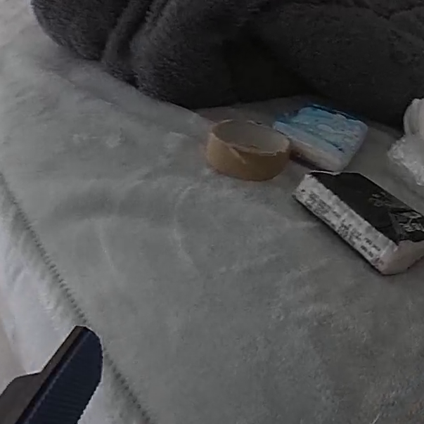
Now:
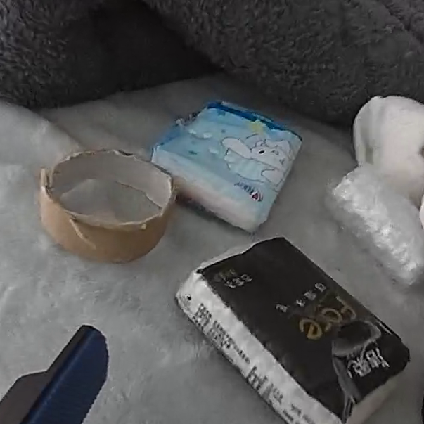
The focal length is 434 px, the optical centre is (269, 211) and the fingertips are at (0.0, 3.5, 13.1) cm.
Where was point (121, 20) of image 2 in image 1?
[241, 50]
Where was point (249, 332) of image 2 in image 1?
[340, 200]
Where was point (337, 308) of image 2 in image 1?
[393, 202]
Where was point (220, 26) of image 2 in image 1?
[312, 50]
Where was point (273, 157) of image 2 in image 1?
[350, 132]
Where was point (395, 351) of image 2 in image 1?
out of view
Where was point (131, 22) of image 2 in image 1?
[246, 52]
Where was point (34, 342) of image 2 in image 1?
[205, 213]
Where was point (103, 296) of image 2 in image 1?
[248, 196]
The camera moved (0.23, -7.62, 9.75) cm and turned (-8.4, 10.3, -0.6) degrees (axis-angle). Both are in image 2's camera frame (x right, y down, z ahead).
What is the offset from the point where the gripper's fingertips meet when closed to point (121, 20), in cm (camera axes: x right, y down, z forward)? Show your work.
In image 1: (241, 50)
Lens distortion: too large to triangulate
Depth by eye ≈ 18.7 cm
Right of the camera ≈ -7.2 cm
Down from the camera ≈ -9.3 cm
Offset = (right, down, depth) - fingertips = (-7.2, -9.3, 18.7) - (0.0, 3.5, 13.1) = (-7.2, -12.8, 5.6) cm
Between the fingers? no
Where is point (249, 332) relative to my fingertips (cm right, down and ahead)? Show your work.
In image 1: (340, 200)
Lens distortion: small
With the camera's turn undone = (340, 200) rotated by (8.4, -10.3, 0.6) degrees = (262, 136)
Shift in y = 136 - 332 = -196 px
Pixels from centre = 136 - 211 = -75 px
Depth = (focal length · move down - pixels from centre · move ahead) / shift = (434 · (-7.62) - (-75) · 9.75) / (-196) = (-3307.08 - (-731.25)) / (-196) = -2575.83 / (-196) = 13.1 cm
Right of the camera = (x - centre x) · depth / focal length = (249 - 269) · 13.1 / 434 = -0.6 cm
Down from the camera = (y - centre y) · depth / focal length = (332 - 211) · 13.1 / 434 = 3.7 cm
Offset = (right, down, depth) - fingertips = (-0.6, 3.7, 13.1) - (0.0, 3.5, 13.1) = (-0.6, 0.2, 0.0) cm
Between the fingers? yes
